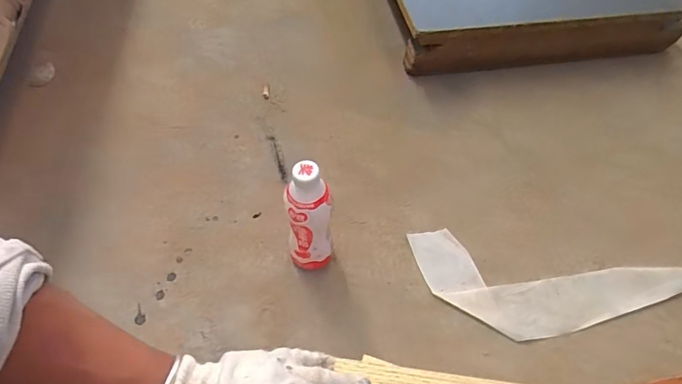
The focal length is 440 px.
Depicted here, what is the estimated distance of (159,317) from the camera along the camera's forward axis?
61.1cm

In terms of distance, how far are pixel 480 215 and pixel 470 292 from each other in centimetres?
13.7

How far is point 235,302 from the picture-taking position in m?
0.629

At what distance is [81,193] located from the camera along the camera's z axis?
728 millimetres

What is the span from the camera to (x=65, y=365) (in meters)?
0.325

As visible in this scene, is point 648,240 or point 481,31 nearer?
point 648,240

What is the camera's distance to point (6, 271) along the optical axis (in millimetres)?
290

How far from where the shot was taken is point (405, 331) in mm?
614

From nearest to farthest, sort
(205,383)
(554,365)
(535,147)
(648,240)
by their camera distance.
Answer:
(205,383)
(554,365)
(648,240)
(535,147)

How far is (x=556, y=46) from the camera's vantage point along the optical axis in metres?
0.898

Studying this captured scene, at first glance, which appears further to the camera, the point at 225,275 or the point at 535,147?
the point at 535,147

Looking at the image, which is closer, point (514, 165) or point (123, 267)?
point (123, 267)

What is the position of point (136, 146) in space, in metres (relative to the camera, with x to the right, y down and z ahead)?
(-0.360, -0.081, 0.785)

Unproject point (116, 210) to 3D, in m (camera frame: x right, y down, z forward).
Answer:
(-0.361, 0.030, 0.716)

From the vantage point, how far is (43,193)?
28.07 inches

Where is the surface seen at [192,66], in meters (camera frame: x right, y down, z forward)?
(-0.308, -0.259, 0.920)

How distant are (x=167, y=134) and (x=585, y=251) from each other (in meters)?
0.732

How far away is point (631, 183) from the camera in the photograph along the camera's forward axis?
75.9cm

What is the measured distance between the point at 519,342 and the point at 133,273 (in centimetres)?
55.5

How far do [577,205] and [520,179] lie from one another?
10.0cm

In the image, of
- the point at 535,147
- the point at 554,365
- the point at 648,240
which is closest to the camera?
the point at 554,365

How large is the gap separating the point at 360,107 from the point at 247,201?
0.969 ft

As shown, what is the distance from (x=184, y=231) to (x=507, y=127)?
0.601 metres
